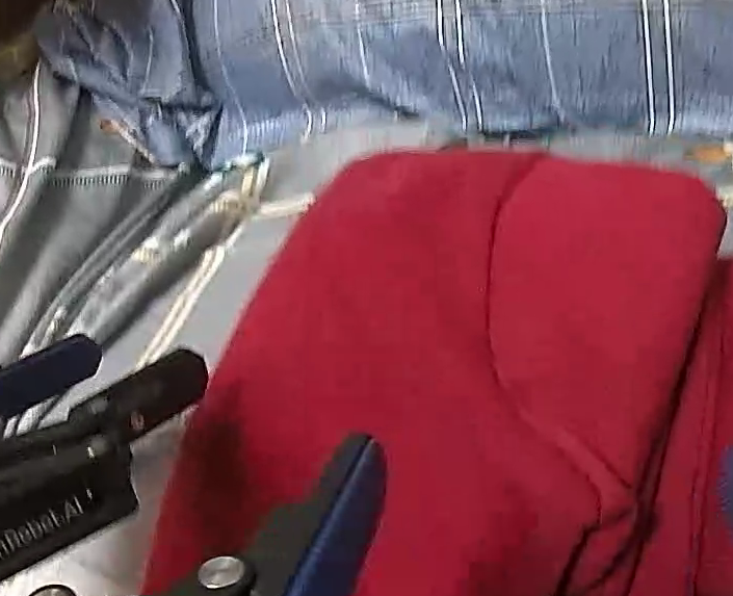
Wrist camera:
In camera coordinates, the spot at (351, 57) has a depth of 18.6 in.
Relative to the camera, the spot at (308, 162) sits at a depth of 18.7 in.
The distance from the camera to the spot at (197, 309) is 14.7 in.
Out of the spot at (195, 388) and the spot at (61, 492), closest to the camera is the spot at (61, 492).
